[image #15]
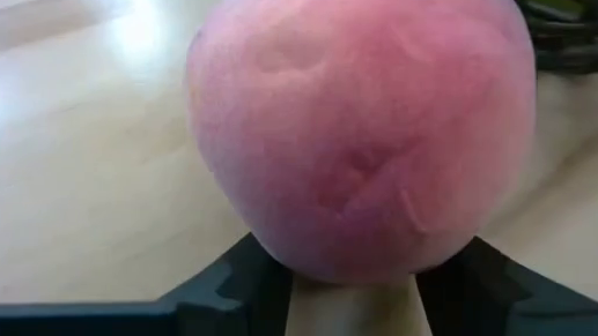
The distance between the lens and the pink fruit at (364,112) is 0.060 m.
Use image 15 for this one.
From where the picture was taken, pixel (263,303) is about 0.064 m away.
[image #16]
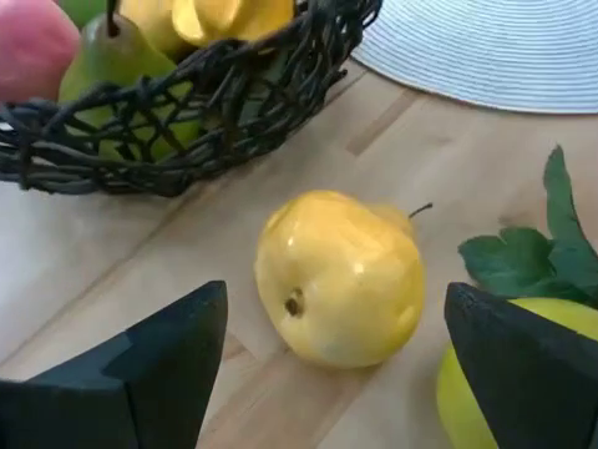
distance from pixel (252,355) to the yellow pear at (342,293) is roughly 0.080 m
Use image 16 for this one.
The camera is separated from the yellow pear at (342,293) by 0.159 m.
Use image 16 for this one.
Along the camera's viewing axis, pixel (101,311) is 0.226 m out.
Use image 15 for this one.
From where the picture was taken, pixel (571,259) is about 0.133 m away.
